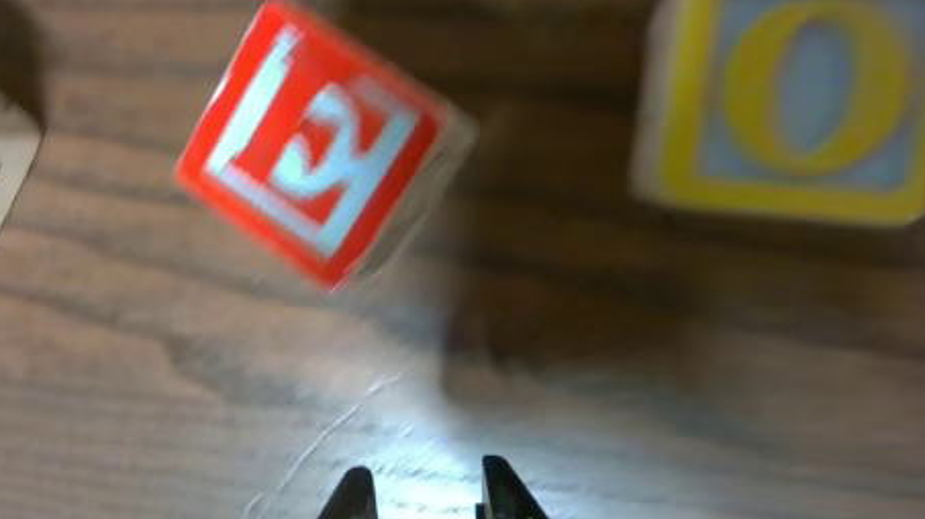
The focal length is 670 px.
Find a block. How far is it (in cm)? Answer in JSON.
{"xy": [329, 146], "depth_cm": 8.8}
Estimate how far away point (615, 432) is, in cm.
11.5
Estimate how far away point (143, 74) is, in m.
0.13
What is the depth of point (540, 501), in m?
0.12
